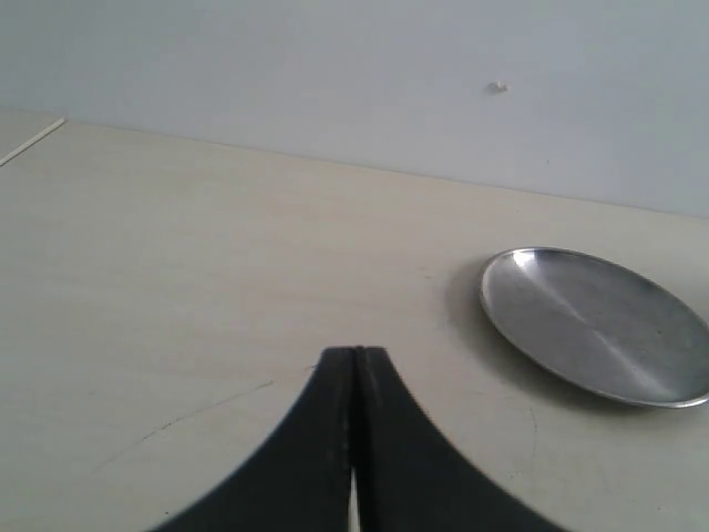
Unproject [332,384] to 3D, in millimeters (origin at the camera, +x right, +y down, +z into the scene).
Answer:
(-3, 25, 96)

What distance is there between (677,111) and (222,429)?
24.05 inches

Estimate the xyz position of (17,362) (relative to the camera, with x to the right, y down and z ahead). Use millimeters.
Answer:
(-218, 79, 358)

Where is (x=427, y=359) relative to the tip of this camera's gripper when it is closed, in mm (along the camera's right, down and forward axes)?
(55, 58, 294)

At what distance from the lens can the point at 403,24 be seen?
0.60 meters

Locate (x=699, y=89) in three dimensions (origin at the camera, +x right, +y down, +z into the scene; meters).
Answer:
(0.394, -0.173, 0.625)

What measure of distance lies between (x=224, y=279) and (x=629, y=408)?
329 millimetres

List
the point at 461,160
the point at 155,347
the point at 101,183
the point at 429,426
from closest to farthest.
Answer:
1. the point at 429,426
2. the point at 155,347
3. the point at 101,183
4. the point at 461,160

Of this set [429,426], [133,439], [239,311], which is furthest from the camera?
[239,311]

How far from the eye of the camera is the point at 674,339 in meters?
0.47

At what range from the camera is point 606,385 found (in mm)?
416

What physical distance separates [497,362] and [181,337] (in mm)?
239

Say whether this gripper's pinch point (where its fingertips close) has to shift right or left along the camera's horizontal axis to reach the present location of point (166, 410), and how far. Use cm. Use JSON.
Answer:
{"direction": "left", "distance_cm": 11.7}

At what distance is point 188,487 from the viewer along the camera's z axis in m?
0.30

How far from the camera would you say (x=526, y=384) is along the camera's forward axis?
0.41 metres

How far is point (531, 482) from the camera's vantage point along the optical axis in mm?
336

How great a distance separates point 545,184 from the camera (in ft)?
2.31

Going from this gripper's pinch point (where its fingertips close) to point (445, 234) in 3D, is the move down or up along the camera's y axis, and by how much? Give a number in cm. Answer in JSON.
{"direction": "up", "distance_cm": 3.9}

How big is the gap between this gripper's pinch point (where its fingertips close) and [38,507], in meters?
0.25

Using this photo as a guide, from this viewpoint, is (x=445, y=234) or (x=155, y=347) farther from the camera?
(x=445, y=234)

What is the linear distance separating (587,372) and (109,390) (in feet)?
1.13

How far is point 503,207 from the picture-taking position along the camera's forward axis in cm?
65.9

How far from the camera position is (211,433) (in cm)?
33.2

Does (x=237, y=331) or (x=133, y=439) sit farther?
(x=237, y=331)

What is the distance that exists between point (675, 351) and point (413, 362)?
230 millimetres

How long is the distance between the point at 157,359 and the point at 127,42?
41.6cm

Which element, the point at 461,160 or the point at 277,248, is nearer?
the point at 277,248
